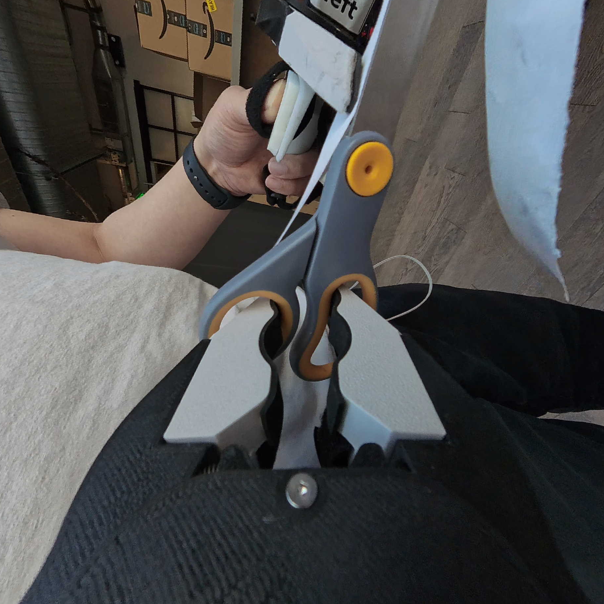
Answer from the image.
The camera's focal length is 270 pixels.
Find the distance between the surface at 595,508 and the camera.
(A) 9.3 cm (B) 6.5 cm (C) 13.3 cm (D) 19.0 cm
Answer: (D)
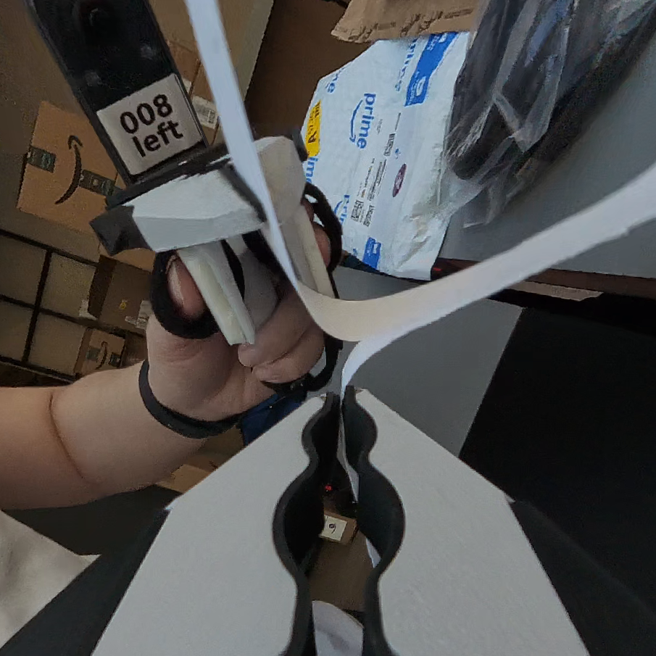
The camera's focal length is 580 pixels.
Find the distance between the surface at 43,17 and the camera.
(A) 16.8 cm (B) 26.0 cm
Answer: (B)
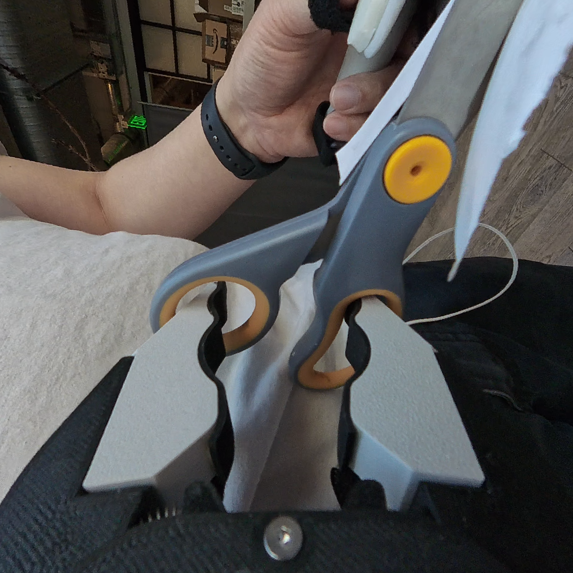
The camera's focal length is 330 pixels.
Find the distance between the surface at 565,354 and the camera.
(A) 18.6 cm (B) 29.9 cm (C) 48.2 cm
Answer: (B)
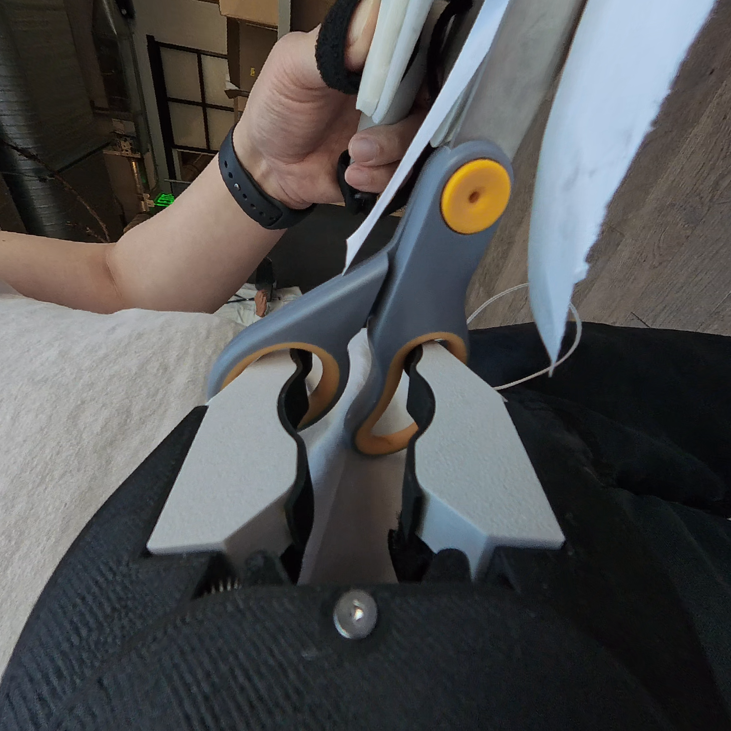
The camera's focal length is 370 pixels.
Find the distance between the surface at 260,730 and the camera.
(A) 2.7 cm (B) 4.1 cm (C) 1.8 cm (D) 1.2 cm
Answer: (B)
